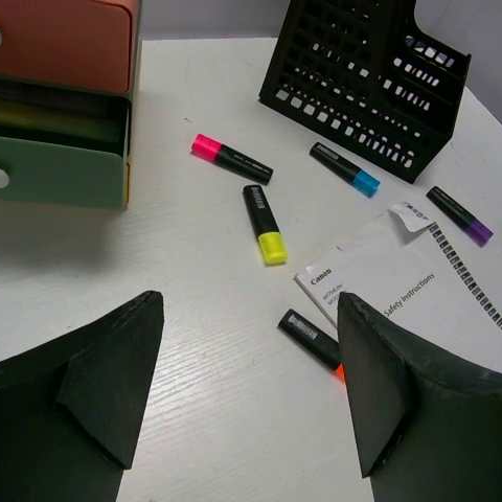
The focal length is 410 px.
How much do the fingers need to go left or right to get in line with the drawer box at (x=74, y=44) (metres)? Tell me briefly.
It's 0.127 m to the left.
Hey, is the highlighter at (x=265, y=225) within 0.7 m of your fingertips right now? Write 1 for yes and 0 for no.
1
